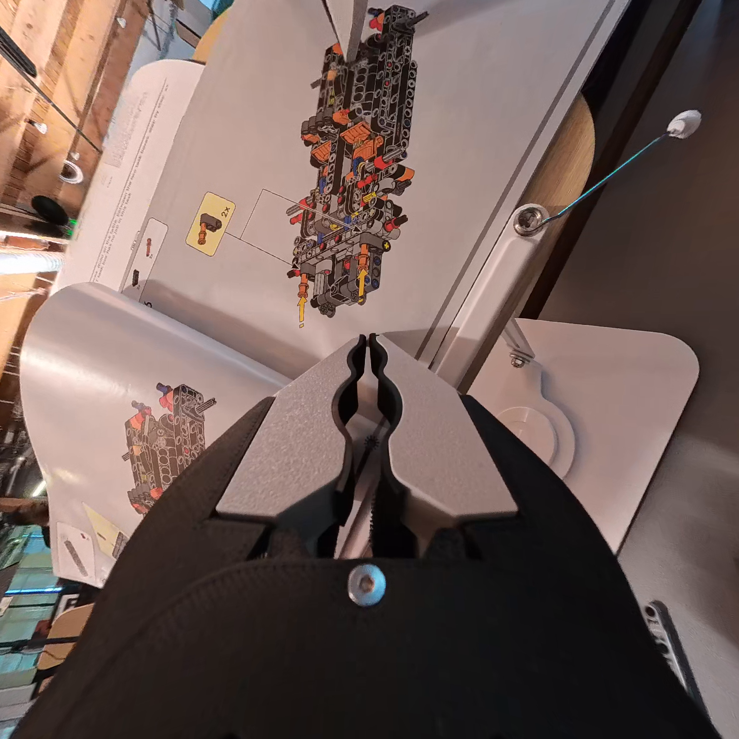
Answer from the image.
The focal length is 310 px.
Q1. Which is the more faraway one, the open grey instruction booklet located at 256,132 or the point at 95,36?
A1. the point at 95,36

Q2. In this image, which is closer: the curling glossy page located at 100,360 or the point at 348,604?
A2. the point at 348,604

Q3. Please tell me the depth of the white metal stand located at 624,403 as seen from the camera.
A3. 22.4 cm

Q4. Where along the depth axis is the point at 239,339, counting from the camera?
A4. 16.8 cm

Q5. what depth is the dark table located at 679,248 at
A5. 23.1 cm

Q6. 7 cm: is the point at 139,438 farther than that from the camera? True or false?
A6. true

